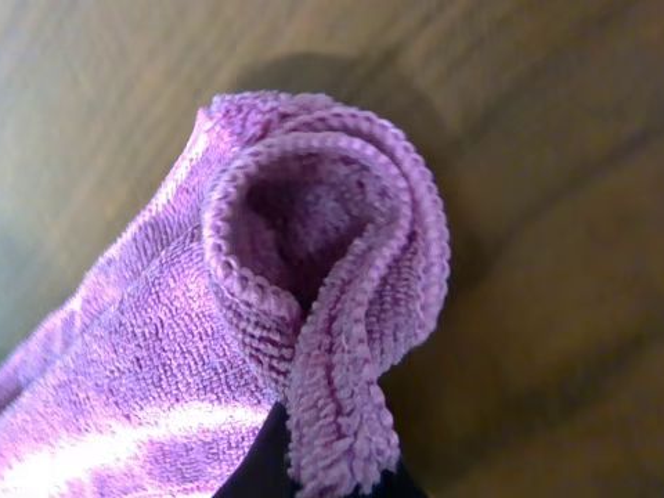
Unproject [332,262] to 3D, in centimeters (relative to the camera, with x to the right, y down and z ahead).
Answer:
(0.0, 0.3, 9.6)

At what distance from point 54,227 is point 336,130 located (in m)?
0.14

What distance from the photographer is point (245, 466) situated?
6.4 cm

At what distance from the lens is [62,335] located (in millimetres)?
162

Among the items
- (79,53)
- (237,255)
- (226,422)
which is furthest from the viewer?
(79,53)

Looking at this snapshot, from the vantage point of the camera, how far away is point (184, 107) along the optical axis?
12.5 cm

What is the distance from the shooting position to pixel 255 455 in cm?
6.6

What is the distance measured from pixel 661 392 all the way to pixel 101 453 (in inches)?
5.90

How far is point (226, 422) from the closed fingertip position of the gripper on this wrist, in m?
0.03

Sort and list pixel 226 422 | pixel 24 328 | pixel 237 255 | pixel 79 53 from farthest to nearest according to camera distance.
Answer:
pixel 24 328, pixel 79 53, pixel 226 422, pixel 237 255

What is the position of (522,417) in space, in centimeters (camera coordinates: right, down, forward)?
(3.3, 3.0, 7.9)

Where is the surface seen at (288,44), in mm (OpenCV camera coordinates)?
(-10, -48, 104)

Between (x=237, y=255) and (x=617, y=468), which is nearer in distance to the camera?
(x=617, y=468)

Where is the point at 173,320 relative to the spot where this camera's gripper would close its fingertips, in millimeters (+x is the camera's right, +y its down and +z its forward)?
(-39, -16, 21)

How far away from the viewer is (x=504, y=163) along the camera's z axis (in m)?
0.08

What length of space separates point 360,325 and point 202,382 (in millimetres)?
55

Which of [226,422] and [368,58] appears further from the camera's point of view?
[226,422]

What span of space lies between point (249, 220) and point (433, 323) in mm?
44

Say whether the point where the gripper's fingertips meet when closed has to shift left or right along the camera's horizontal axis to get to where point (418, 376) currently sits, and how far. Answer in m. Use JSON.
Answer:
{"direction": "right", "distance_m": 0.020}

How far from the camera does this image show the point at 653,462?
69 millimetres

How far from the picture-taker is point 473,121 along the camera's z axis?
0.08m

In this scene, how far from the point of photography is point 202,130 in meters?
0.11

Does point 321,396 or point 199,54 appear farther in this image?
point 199,54

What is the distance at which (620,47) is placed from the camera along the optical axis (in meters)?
0.07

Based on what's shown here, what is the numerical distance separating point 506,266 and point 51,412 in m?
0.15

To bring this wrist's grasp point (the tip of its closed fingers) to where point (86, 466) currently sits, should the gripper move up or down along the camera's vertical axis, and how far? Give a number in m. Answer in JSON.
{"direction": "down", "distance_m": 0.039}
